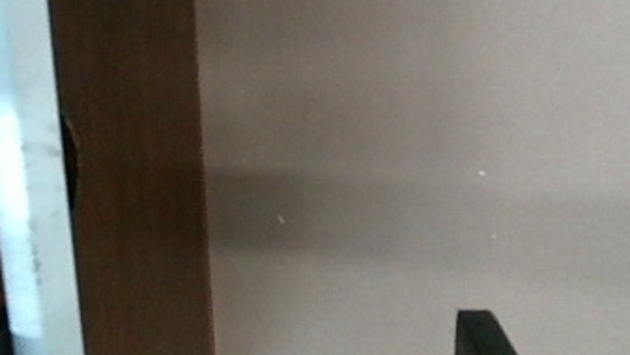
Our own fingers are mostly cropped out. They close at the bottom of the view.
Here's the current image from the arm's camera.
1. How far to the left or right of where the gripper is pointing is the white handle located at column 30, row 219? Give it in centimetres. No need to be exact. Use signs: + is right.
-3
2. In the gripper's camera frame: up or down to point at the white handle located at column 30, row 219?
up
